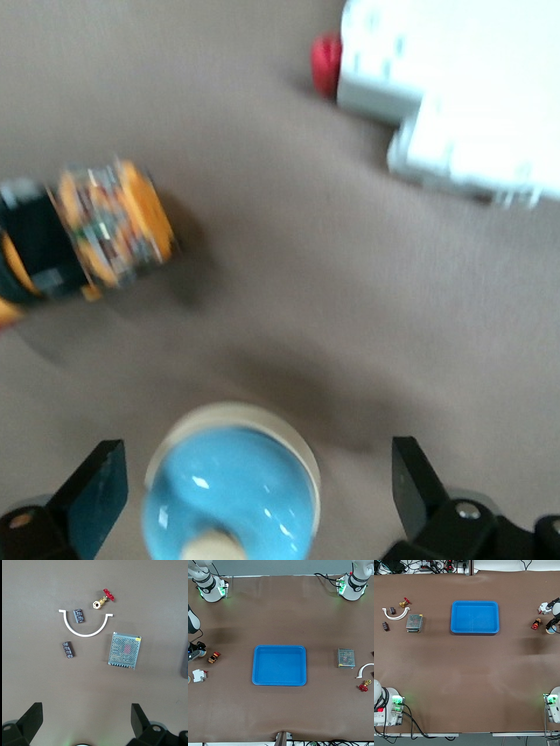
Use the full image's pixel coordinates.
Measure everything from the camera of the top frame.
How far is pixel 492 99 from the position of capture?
0.113m

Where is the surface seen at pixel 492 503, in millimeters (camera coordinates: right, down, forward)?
(79, 83, 165)

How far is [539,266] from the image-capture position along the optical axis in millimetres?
151

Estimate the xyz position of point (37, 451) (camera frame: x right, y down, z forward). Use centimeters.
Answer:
(-9.6, 6.8, 17.8)

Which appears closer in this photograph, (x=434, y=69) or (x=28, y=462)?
(x=434, y=69)

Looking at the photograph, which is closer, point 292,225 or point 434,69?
point 434,69

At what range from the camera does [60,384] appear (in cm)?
17.3

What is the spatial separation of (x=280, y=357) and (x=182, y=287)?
0.143 ft

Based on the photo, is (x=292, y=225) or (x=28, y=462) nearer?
(x=292, y=225)

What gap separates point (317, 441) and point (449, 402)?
0.050 meters

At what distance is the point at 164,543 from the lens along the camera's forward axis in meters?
0.139

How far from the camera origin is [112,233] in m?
0.135

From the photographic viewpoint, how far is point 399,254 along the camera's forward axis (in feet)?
0.507

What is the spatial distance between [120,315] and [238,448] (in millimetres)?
65

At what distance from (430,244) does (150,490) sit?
12.4 cm

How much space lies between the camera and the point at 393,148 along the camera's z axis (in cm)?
13.3

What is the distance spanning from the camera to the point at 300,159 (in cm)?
15.3
